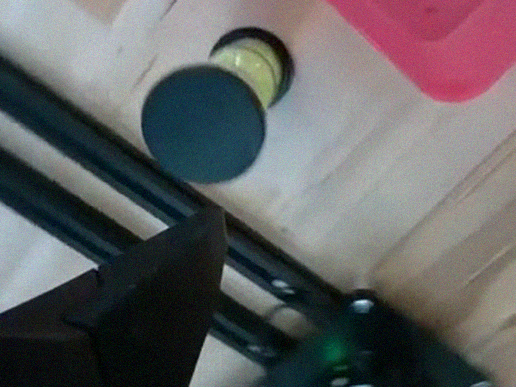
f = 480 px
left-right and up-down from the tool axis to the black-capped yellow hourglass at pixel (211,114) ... left by 5 cm, up by 1 cm
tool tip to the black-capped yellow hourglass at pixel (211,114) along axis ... 7 cm
